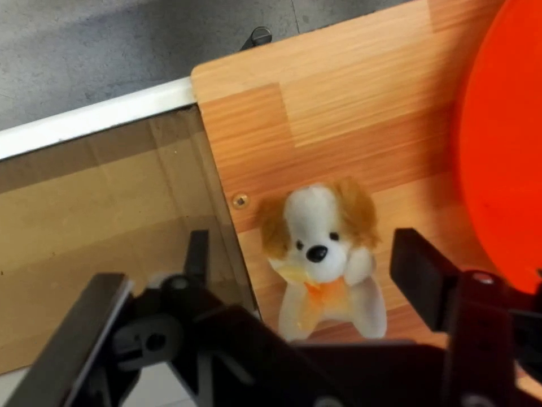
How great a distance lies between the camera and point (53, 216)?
265mm

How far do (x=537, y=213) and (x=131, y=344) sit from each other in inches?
7.57

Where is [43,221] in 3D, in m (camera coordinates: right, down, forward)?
(-0.152, 0.012, 0.265)

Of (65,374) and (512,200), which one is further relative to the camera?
(512,200)

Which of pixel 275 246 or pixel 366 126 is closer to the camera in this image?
pixel 275 246

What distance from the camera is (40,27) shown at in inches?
25.97

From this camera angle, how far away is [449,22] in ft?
0.610

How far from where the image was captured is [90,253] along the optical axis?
27.6 centimetres

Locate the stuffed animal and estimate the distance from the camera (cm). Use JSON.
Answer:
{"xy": [319, 254], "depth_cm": 15.3}

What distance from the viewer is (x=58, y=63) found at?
0.676 m

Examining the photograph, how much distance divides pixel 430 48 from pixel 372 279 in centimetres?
10.4

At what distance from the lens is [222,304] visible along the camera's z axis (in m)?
0.101

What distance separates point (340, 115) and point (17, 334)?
0.876ft

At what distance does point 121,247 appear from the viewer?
10.96 inches

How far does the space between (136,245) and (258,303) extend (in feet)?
0.394

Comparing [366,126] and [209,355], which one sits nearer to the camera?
[209,355]

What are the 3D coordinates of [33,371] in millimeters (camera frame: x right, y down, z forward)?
(-49, 34, 81)

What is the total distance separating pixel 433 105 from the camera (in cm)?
19.3
